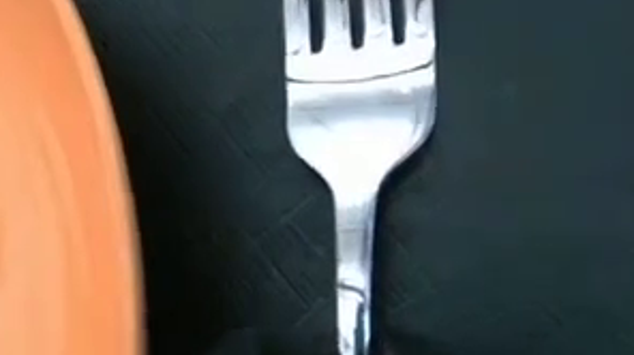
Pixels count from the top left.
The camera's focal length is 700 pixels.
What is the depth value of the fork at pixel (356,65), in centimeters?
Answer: 12.1
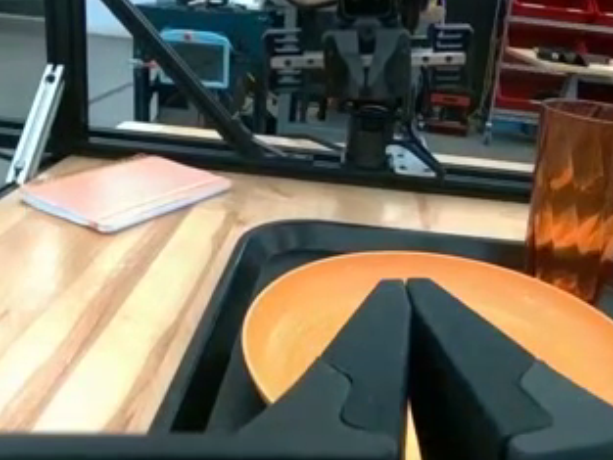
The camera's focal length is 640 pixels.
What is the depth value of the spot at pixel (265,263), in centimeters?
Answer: 53.1
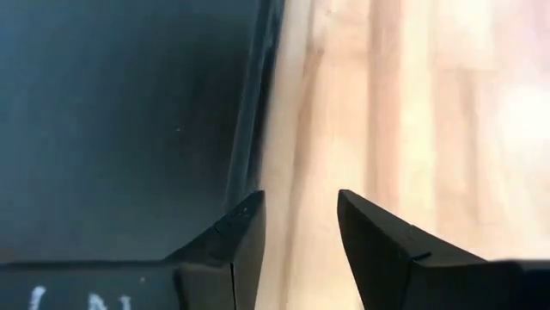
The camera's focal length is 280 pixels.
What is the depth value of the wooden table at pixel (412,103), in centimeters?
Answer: 19.0
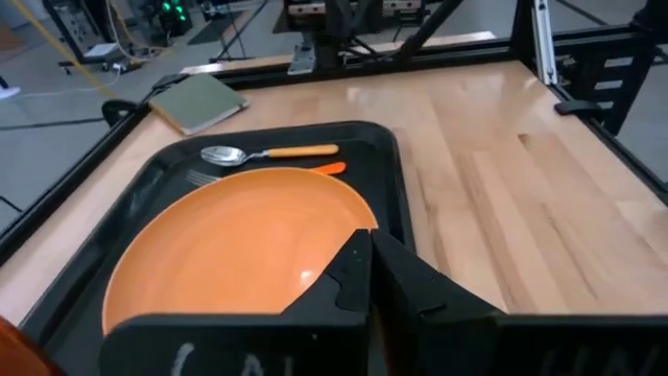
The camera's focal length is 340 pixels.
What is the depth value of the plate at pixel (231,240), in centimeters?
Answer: 35.8
